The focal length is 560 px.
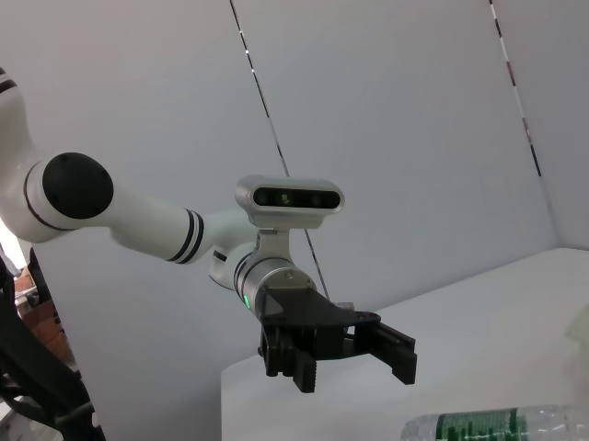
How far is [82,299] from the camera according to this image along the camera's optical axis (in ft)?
3.01

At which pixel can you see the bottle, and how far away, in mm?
(497, 427), 367 mm

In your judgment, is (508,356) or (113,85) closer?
(508,356)

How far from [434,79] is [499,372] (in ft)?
1.71

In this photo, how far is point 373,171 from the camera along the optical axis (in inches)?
36.98

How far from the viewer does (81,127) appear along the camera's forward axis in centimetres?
88.6

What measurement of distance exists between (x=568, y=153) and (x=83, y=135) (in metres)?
0.75

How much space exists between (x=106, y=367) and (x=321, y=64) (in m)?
0.61

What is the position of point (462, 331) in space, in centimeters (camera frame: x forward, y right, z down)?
(73.3, 21.2, 14.4)

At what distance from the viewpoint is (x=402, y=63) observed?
91.9cm

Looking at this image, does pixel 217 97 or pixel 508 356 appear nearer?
pixel 508 356

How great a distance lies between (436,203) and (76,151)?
1.957 feet

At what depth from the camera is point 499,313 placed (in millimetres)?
751

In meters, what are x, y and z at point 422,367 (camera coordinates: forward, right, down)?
(0.659, 0.144, 0.172)

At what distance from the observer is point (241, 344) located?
3.115ft

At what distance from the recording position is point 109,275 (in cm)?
91.7

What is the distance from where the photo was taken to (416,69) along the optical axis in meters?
0.92

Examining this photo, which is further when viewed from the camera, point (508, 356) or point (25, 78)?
point (25, 78)
